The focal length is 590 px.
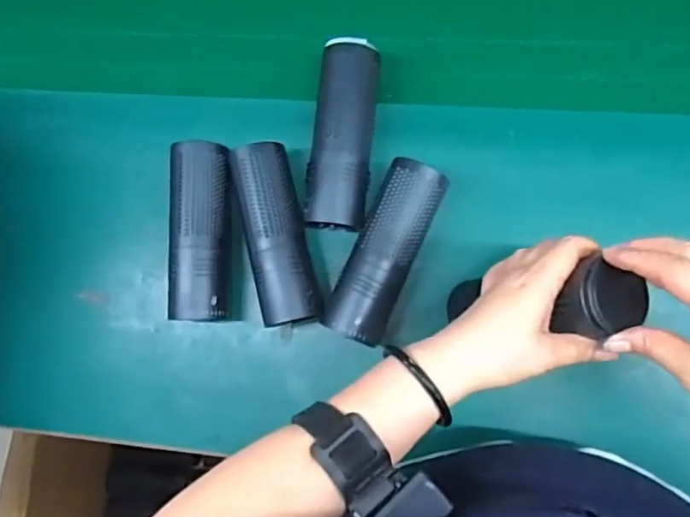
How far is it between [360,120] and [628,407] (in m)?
0.395

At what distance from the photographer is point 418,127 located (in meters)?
0.554

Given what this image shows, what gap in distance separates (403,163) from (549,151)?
0.149 metres

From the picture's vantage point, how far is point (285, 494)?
1.033 feet

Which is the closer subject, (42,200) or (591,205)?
(591,205)

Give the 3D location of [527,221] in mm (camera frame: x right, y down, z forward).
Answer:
(174, -35, 562)

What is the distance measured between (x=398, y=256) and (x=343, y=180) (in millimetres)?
83

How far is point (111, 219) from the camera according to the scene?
23.90 inches

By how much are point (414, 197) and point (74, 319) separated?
373 millimetres

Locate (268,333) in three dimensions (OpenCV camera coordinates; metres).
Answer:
(-0.073, 0.071, 0.564)

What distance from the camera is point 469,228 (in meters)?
0.560

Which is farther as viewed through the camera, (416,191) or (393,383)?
(416,191)

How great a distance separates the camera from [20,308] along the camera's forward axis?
0.623m

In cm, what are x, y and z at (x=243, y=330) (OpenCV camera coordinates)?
(-9.8, 7.0, 57.2)

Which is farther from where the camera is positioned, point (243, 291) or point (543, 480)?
point (243, 291)

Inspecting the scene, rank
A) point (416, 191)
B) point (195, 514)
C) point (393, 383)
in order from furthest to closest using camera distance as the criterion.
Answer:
point (416, 191) → point (393, 383) → point (195, 514)

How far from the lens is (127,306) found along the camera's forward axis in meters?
0.598

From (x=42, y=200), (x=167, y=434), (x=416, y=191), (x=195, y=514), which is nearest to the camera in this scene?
(x=195, y=514)

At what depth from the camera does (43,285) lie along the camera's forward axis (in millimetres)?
624

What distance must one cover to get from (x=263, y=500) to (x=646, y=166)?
0.459 m

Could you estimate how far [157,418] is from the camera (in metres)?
0.578

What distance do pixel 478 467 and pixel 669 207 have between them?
1.073ft

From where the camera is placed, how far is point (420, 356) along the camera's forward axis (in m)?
0.359
